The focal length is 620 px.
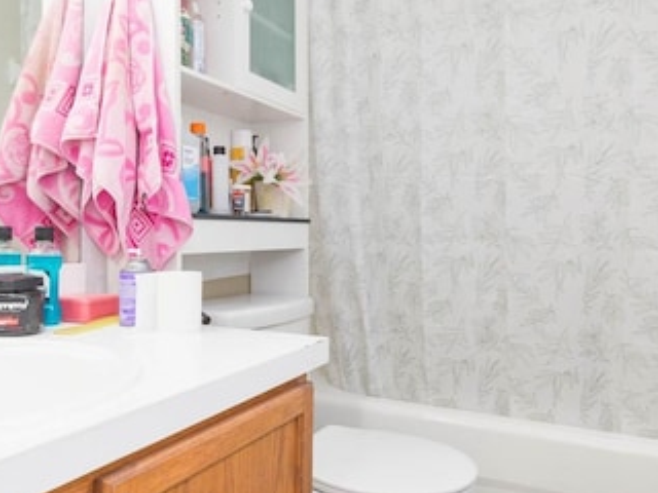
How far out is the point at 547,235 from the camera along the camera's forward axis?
168 centimetres

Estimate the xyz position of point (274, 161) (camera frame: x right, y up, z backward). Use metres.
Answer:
(-0.16, 0.25, -1.77)

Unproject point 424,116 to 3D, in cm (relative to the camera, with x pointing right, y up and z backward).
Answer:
(27, 38, -180)

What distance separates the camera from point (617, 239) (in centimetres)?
161

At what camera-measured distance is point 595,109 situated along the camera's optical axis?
1.62 metres

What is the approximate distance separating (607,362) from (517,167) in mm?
558

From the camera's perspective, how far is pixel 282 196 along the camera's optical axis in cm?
178

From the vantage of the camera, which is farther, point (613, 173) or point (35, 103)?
point (613, 173)

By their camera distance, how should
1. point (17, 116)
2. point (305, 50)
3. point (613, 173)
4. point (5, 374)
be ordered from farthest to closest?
point (305, 50) → point (613, 173) → point (17, 116) → point (5, 374)

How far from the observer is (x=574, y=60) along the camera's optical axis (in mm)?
1641

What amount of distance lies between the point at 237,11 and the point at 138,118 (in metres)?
0.48

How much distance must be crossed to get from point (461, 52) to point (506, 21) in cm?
14

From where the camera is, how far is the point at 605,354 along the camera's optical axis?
1.64 m

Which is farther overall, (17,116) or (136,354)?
(17,116)

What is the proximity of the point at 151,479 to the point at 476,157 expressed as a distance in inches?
52.7

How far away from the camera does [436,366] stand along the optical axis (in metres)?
1.81

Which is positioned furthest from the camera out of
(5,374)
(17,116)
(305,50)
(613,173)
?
(305,50)

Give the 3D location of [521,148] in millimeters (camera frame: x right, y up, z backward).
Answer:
(516, 264, -1695)

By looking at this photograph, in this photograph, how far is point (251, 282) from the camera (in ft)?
6.48

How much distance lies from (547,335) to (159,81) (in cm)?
119

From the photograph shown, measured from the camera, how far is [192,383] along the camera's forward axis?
0.74 meters

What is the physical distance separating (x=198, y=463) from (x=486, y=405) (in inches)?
47.7

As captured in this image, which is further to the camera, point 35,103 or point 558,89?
point 558,89
